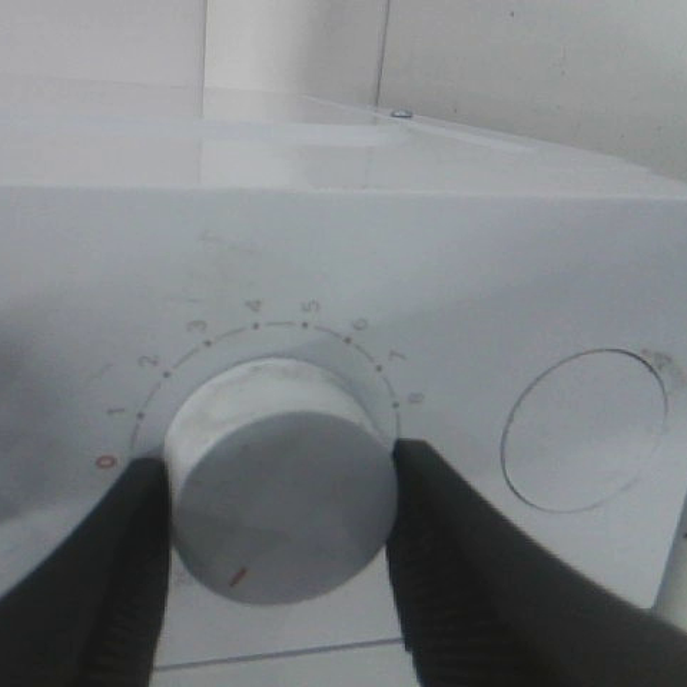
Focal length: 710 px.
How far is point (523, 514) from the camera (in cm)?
14.2
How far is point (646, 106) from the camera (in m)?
0.185
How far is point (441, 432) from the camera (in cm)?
13.2
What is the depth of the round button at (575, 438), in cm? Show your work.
True size ≈ 3.5 cm
Edge pixels: (531, 504), (633, 354)
Size in pixels = √((633 - 531)² + (504 - 354)²) = 181 px
Distance from the camera = focal length · true size / size in pixels = 710 · 3.5 / 181 = 13.7 cm
